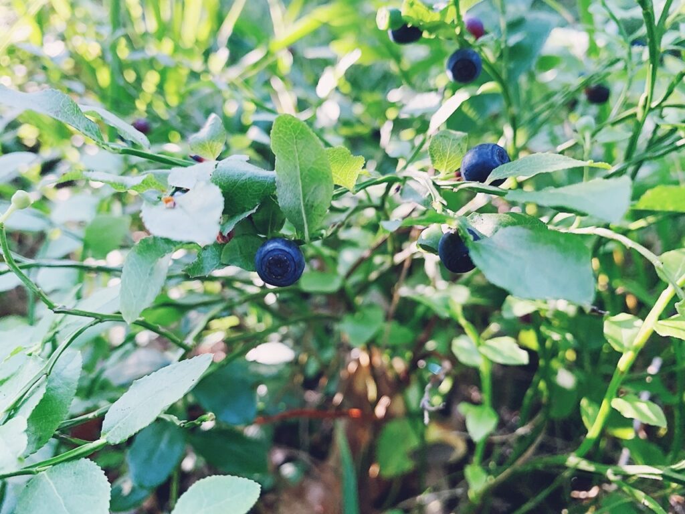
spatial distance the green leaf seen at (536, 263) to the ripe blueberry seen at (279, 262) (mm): 39
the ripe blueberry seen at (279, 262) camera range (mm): 118
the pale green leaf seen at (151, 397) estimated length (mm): 21
